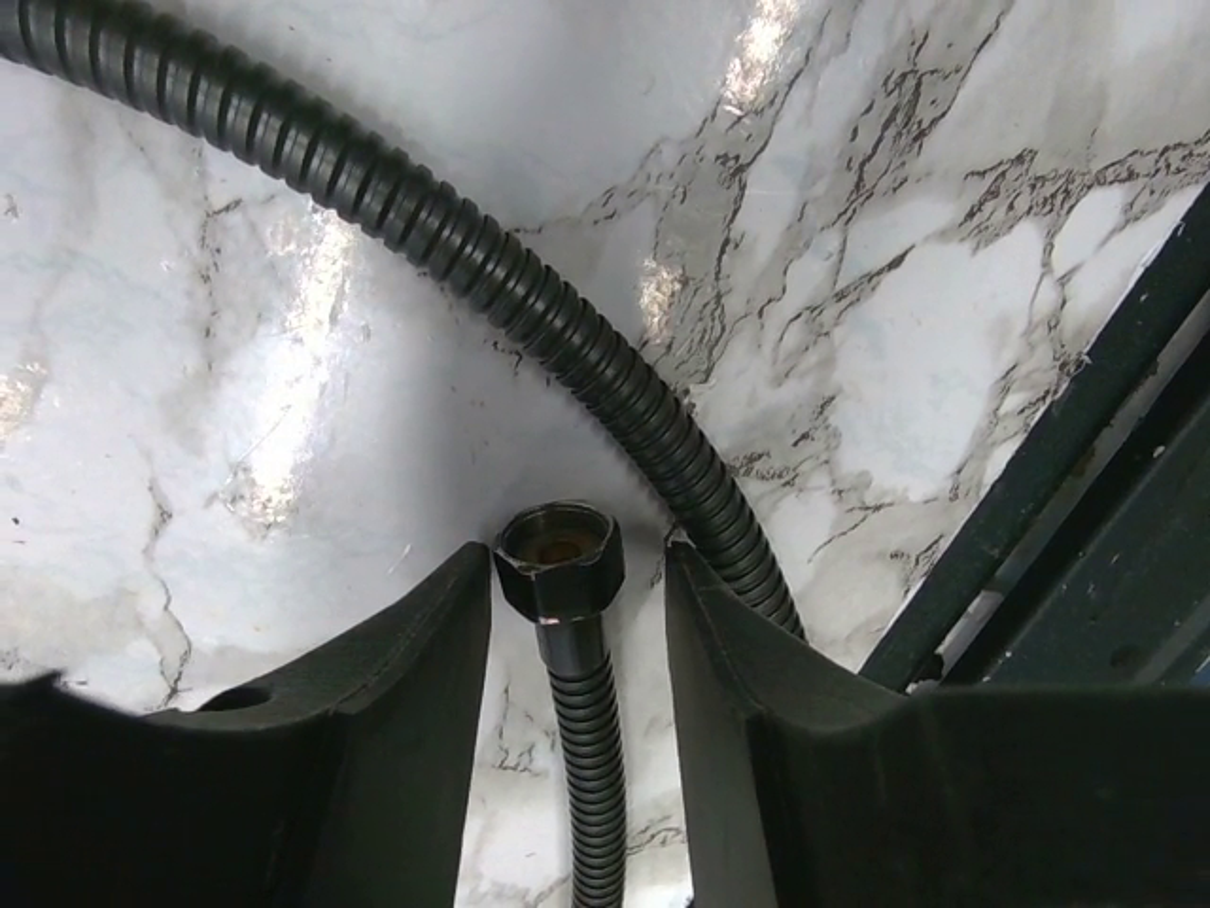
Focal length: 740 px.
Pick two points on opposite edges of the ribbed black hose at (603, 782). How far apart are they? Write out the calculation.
True size ≈ 1.3 cm
Opposite edges: (569, 786), (623, 780)
Size in pixels = √((623 - 569)² + (786 - 780)²) = 54 px
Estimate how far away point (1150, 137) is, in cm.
13.1
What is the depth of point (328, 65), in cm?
11.0
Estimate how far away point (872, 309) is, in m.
0.139
